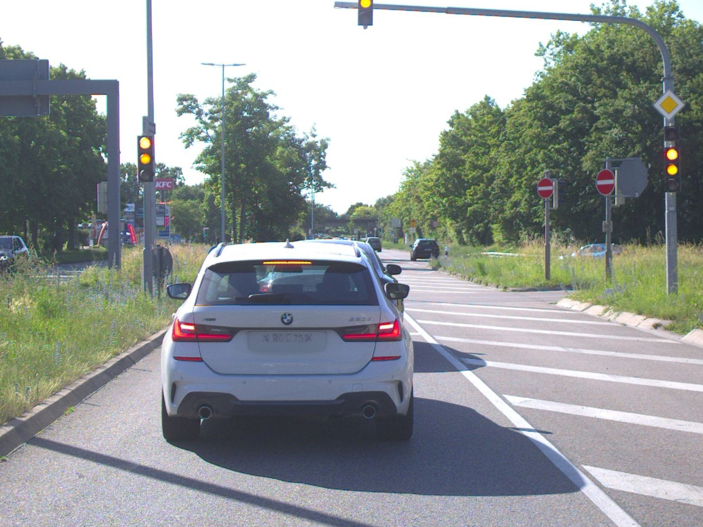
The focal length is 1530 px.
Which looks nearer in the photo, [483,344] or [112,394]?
[112,394]

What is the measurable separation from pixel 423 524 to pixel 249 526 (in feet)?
3.04

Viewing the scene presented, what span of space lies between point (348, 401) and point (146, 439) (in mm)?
1968

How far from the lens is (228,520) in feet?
27.2

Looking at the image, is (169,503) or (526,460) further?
(526,460)

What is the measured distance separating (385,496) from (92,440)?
10.1ft

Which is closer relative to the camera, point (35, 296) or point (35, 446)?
point (35, 446)

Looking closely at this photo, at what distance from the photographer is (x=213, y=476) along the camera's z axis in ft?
32.3

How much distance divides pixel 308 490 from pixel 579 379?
774cm

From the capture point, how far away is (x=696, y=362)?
743 inches

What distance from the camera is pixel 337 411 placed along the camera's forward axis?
10265mm

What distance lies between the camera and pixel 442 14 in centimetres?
2735

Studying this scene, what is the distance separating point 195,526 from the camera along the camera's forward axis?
320 inches

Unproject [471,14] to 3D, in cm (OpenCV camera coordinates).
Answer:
(214, -440, 2732)

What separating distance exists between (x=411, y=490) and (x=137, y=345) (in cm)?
1012

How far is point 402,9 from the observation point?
89.5 feet

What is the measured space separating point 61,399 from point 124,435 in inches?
68.2

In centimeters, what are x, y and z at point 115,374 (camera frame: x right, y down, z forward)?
(-243, 113, 1573)

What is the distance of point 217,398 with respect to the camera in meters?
10.2

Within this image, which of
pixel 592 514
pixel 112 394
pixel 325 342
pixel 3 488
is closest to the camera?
pixel 592 514

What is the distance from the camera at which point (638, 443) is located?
1143 cm

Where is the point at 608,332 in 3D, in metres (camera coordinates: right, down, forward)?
(4.15, 1.10, 24.77)

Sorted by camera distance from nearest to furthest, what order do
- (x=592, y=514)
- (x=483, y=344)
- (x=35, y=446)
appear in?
(x=592, y=514) → (x=35, y=446) → (x=483, y=344)
